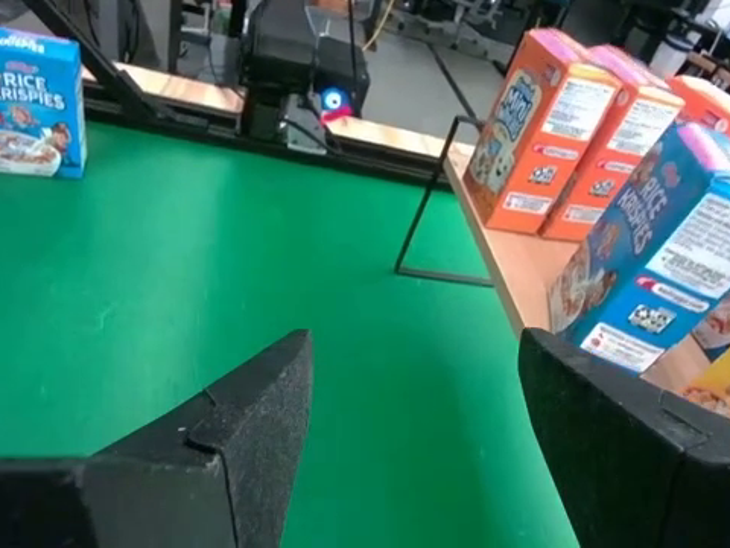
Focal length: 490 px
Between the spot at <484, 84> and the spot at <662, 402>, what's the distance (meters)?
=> approx. 4.354 meters
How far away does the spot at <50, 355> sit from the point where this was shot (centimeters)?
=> approx. 35.4 centimeters
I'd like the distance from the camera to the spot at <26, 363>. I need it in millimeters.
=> approx. 346 millimeters
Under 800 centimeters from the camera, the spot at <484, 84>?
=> yes
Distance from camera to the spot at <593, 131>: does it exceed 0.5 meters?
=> no
